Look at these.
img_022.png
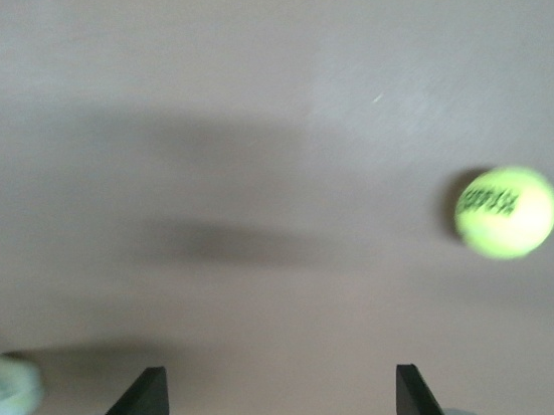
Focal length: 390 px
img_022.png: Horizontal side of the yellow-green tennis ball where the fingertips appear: left
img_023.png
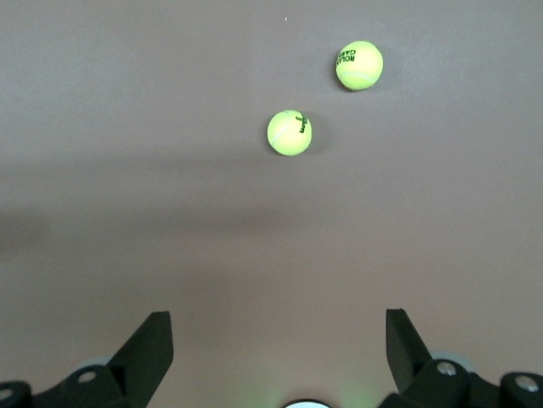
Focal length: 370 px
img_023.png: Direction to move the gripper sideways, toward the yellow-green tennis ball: right.
